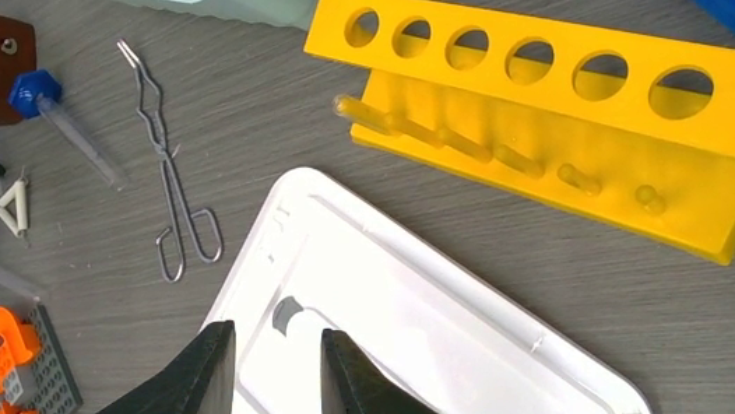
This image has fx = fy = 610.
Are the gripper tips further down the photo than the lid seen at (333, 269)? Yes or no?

Yes.

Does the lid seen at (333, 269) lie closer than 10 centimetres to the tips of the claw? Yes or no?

No.

